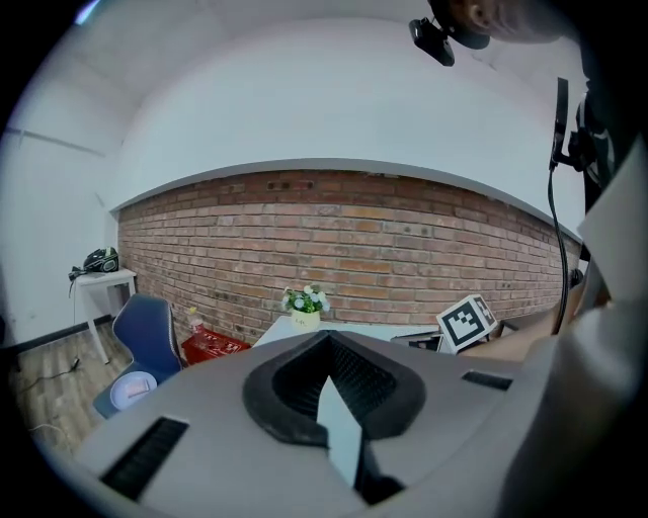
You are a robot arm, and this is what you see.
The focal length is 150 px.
Work out how far the spot at (264, 119) is from the camera's viewpoint. Use millimeters. Use a full sentence.
As far as I can tell, the spot at (264, 119) is 506 mm from the camera.

What is the distance between the spot at (383, 241) and the spot at (229, 344), measured point to point (millimeters)? Use a full sentence.
A string stretched from the spot at (383, 241) to the spot at (229, 344) would measure 933 mm.

Tell me which of the spot at (288, 119) and the spot at (229, 344) is more distant from the lens. Use a full sentence.
Of the two, the spot at (288, 119) and the spot at (229, 344), the farther is the spot at (229, 344).

I'd like the distance from the camera to the spot at (369, 331). Use millimeters. Use a full sentence.
Along the camera's viewing axis, the spot at (369, 331) is 612 mm out.

